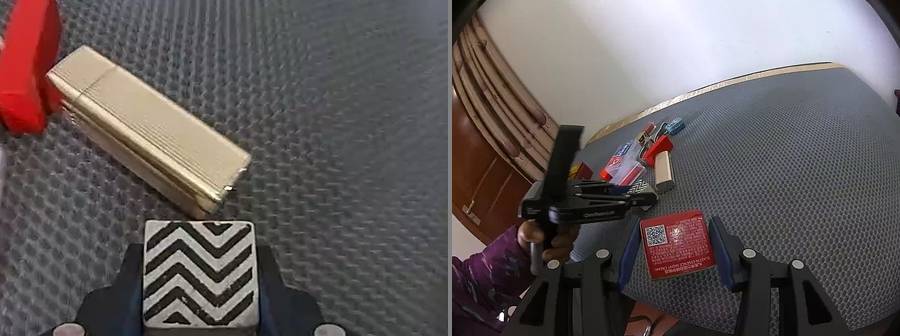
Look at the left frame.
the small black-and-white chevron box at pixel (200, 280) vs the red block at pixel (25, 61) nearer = small black-and-white chevron box
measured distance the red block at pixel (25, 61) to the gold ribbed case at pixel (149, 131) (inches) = 2.2
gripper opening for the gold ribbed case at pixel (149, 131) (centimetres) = 3.1
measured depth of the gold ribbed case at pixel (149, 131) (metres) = 0.148
